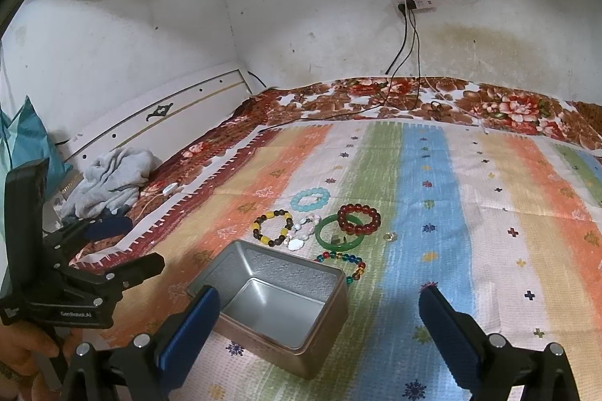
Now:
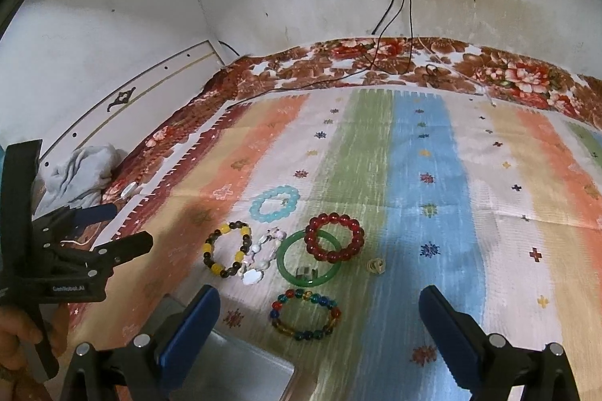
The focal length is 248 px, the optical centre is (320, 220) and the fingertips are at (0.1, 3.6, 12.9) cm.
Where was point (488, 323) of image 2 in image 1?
[475, 273]
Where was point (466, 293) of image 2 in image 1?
[457, 253]
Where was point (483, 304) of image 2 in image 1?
[469, 259]
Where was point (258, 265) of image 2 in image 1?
[301, 236]
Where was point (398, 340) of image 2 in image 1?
[409, 283]
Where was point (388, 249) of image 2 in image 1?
[398, 228]
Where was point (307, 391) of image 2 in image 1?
[341, 319]
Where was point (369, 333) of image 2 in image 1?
[387, 279]
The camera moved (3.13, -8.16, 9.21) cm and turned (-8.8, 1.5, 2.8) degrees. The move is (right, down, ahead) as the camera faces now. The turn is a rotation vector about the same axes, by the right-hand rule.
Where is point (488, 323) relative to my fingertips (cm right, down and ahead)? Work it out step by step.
Match in image 1: (475, 273)
Lens distortion: too large to triangulate
Estimated depth ~ 17.7 cm
Right of the camera ~ 15.6 cm
Down from the camera ~ 9.6 cm
Offset = (right, down, depth) - fingertips = (15.6, 9.6, 17.7) - (0.1, 3.6, 12.9) = (15.5, 6.0, 4.8) cm
If I closed now, would that point be between the fingertips? no
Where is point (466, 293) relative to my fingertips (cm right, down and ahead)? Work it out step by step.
Match in image 1: (457, 253)
Lens distortion: too large to triangulate
Estimated depth ~ 20.3 cm
Right of the camera ~ 14.2 cm
Down from the camera ~ 7.1 cm
Offset = (right, down, depth) - fingertips = (14.2, 7.1, 20.3) - (0.1, 3.6, 12.9) = (14.1, 3.5, 7.4) cm
If I closed now, would that point be between the fingertips? no
